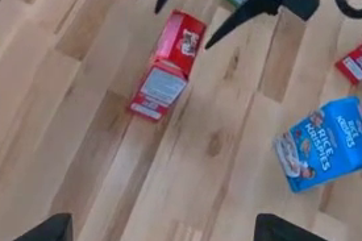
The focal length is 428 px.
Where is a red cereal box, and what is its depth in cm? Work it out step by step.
Pixel: (166, 65)
Opposite edges: (152, 59), (188, 75)
Apparent span = √((188 - 152)² + (75 - 59)²) = 39 px
Real span ≈ 3.9 cm
Depth = focal length · real span / apparent span = 428 · 3.9 / 39 = 42.8 cm
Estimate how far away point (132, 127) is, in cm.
53.1
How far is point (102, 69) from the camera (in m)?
0.545
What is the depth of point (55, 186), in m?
0.493
